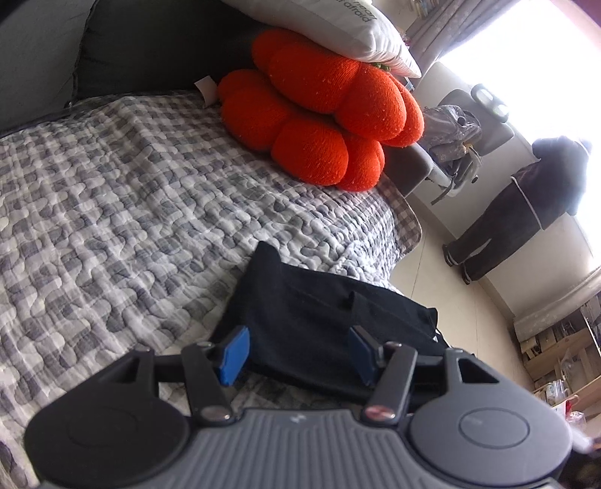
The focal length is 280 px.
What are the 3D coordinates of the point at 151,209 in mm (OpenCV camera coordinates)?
(-155, -59, 265)

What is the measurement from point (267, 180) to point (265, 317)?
256mm

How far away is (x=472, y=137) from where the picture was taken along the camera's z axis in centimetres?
122.9

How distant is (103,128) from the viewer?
289 millimetres

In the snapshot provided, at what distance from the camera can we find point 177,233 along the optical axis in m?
0.263

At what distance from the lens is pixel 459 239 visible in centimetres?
186.1

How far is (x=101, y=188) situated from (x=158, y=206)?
74 millimetres

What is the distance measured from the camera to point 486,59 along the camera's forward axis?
1.297 metres

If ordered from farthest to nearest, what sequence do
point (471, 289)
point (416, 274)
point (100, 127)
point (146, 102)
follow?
point (471, 289) → point (416, 274) → point (146, 102) → point (100, 127)

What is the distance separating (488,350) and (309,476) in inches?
76.64

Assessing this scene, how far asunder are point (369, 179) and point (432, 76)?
5.933 ft

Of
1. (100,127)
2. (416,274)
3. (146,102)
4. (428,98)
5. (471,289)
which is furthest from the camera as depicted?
(471,289)

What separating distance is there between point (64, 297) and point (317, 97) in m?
0.410

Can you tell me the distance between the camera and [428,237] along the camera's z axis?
1.915 m

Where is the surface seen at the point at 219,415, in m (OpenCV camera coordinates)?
(-0.019, 0.037, 0.060)

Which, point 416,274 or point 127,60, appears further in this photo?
point 416,274

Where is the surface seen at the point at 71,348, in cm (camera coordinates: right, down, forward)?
(-16.5, 6.1, 14.9)

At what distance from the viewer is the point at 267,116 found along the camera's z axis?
0.398 m

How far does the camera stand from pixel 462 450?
0.044m

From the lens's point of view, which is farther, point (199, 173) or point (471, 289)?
point (471, 289)

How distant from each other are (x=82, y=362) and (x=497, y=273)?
259.8 centimetres

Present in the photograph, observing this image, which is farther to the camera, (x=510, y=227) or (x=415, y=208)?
(x=415, y=208)

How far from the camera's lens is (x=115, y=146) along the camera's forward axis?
28.6 centimetres
